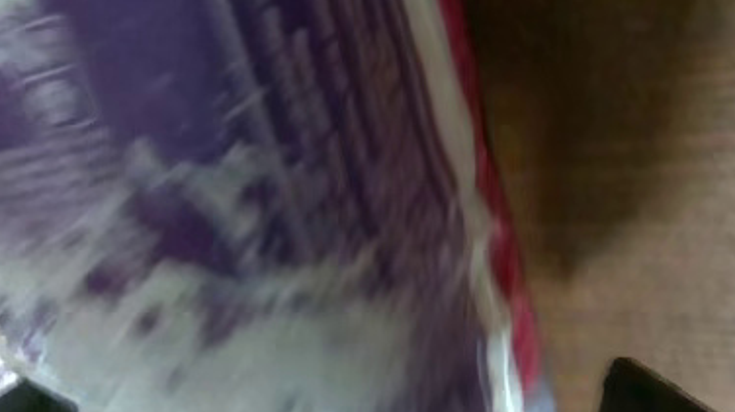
In camera coordinates, the surface at (0,266) has a depth of 76 mm.
The Euclidean distance from the surface at (698,270) to the surface at (0,266) measures 102 mm.
Between the surface at (182,125) and the surface at (585,206), the one more in the foreground is the surface at (182,125).
The surface at (104,12) has a depth from the camera of 69 mm.
The estimated depth of the surface at (649,239) from the camera is 106 mm.
For the surface at (83,16) versus the surface at (698,270), closer to the camera is the surface at (83,16).
